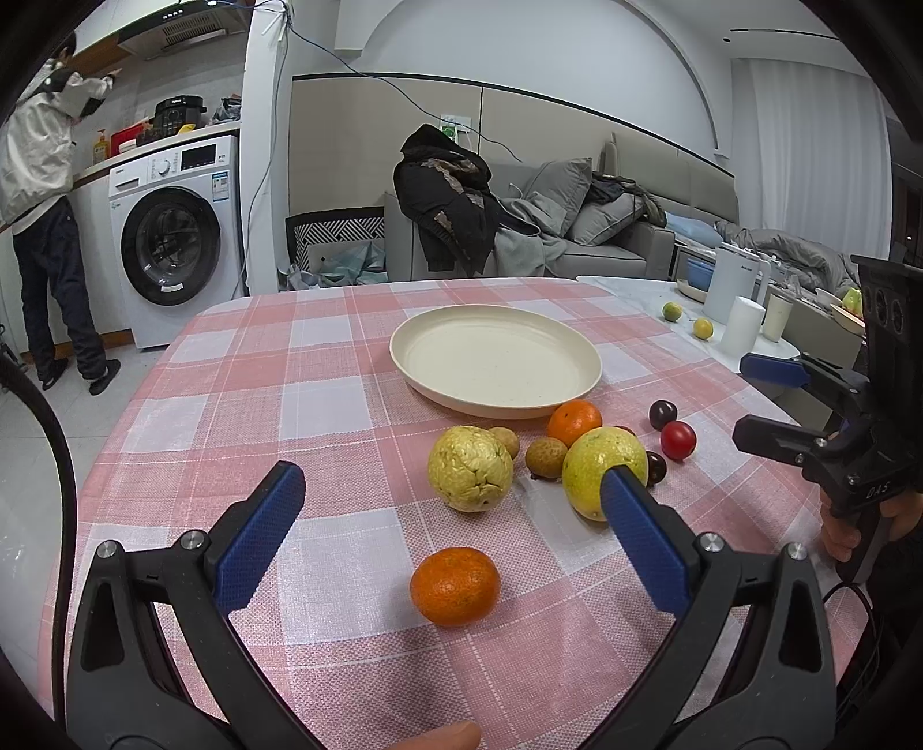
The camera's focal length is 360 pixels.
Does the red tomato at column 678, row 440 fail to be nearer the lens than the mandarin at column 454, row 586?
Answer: yes
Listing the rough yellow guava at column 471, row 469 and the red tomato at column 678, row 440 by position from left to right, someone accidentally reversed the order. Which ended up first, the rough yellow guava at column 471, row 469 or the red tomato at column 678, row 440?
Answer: the red tomato
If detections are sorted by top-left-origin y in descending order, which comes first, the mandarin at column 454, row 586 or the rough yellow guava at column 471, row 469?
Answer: the mandarin
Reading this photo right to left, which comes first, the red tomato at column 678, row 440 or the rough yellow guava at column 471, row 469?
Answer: the red tomato
